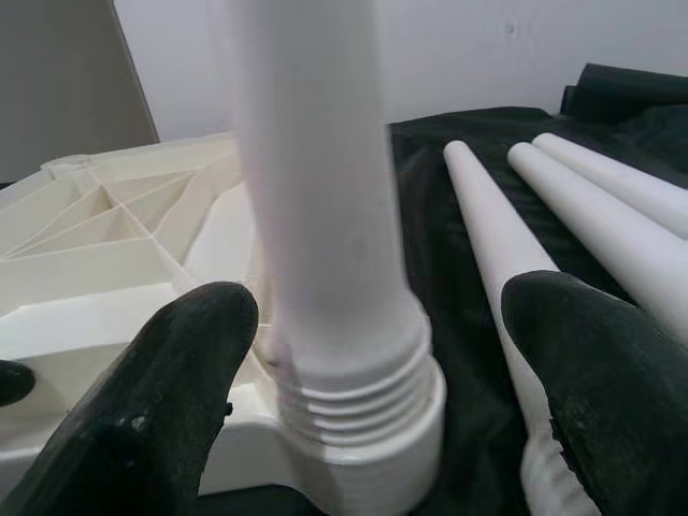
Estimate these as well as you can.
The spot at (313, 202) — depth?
0.095 m
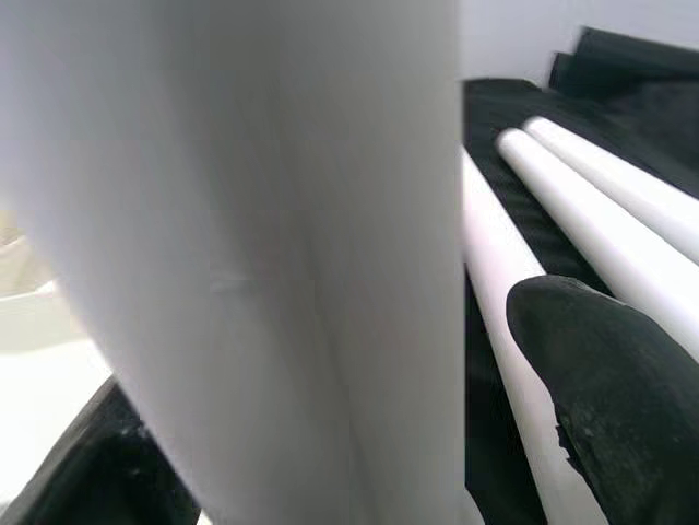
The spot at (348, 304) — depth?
0.052 m
